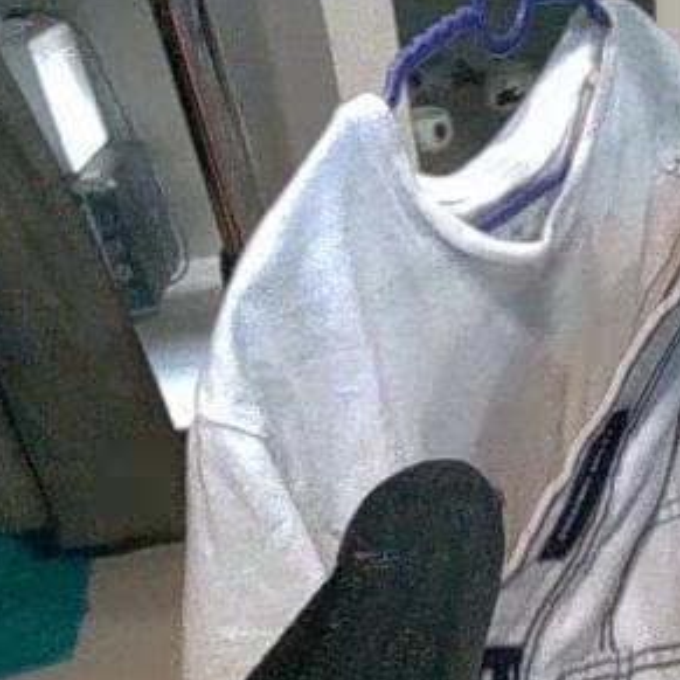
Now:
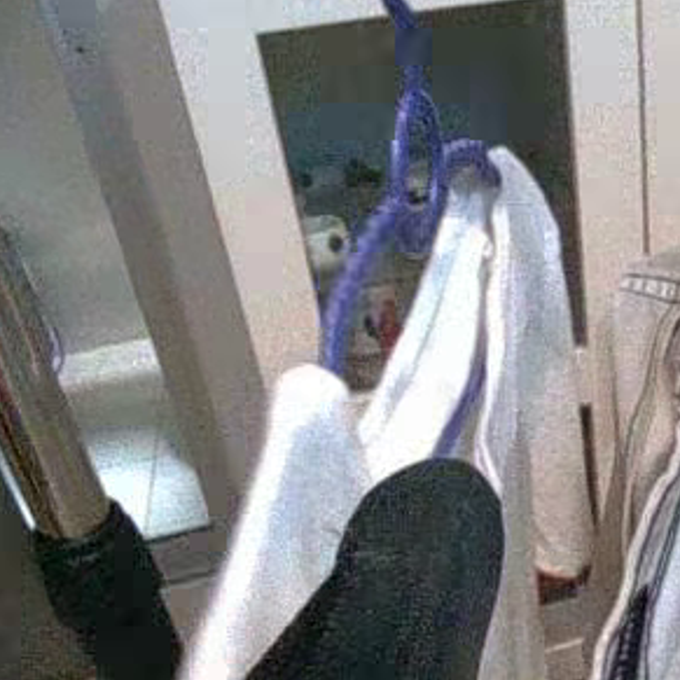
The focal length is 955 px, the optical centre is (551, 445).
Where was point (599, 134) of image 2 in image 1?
out of view
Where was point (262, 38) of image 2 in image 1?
out of view
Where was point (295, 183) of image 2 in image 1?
[409, 79]
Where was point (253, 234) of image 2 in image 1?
hidden
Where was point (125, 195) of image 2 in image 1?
[253, 95]
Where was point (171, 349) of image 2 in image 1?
hidden
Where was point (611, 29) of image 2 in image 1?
out of view
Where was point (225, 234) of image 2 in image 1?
hidden
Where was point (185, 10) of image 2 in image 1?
out of view
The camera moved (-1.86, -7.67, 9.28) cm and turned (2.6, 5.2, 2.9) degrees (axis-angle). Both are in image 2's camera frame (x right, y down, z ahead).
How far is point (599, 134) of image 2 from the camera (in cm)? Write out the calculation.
Match in image 1: out of view, so can't triangulate
Depth ≈ 78.4 cm
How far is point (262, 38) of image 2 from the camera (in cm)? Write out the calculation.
Match in image 1: out of view, so can't triangulate
Depth ≈ 69.0 cm
